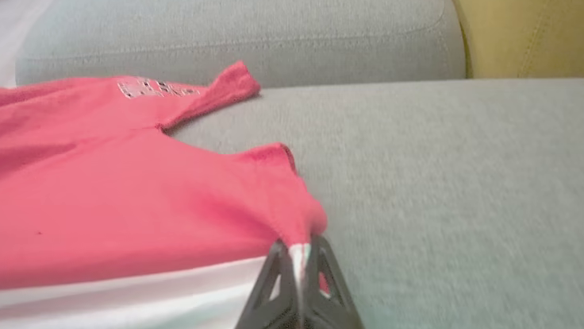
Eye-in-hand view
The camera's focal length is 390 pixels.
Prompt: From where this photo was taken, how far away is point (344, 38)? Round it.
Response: about 45 cm

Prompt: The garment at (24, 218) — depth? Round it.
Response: about 18 cm

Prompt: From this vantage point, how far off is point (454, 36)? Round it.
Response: about 46 cm

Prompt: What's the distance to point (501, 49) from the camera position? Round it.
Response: about 42 cm

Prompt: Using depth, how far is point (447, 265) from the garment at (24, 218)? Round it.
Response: about 20 cm

